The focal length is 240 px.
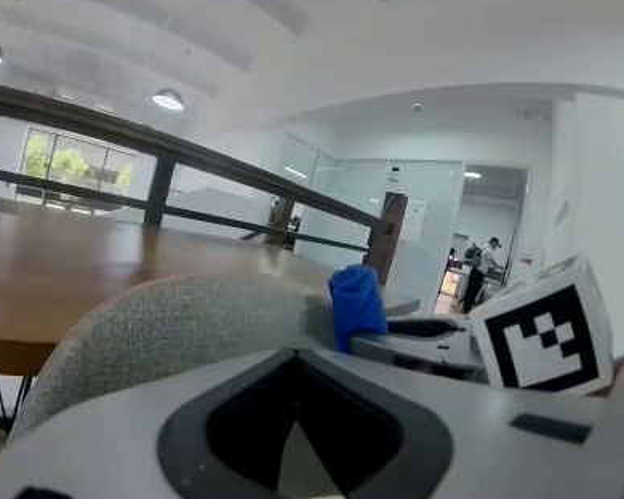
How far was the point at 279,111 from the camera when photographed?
2949 millimetres

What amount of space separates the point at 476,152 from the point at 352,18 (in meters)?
2.469

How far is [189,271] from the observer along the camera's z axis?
1.124ft

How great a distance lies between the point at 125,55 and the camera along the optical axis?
3005 millimetres

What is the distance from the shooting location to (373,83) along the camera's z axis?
6.517 feet

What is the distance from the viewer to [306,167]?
14.719 feet

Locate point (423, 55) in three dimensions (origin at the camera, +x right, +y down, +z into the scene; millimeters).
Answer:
(1000, -1650, 1656)

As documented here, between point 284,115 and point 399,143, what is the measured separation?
210.1 cm

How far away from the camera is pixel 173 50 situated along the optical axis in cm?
312.8

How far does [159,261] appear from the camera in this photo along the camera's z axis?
33.8 cm

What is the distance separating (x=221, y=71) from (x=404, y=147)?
145.40 inches

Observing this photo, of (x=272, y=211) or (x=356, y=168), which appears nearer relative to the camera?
(x=272, y=211)

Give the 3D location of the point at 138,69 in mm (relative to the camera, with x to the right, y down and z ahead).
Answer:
(-3462, -3653, 3444)

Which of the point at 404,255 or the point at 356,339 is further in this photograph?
the point at 404,255

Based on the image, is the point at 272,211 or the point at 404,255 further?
the point at 404,255

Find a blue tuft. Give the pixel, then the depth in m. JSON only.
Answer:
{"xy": [357, 303], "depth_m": 0.205}

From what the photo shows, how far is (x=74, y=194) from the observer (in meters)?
0.497

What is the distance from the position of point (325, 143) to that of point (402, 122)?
1.476 m
